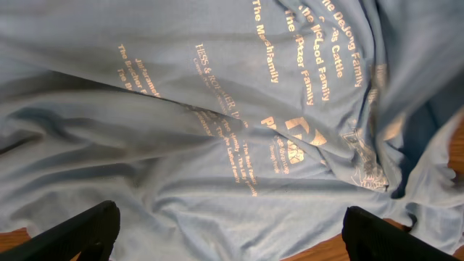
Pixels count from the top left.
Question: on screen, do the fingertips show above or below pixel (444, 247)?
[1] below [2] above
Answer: 2

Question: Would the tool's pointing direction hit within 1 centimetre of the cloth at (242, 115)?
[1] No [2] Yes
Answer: 1

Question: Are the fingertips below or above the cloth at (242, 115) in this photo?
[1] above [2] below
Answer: 2

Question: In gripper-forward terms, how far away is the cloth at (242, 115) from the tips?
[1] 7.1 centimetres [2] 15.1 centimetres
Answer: 2

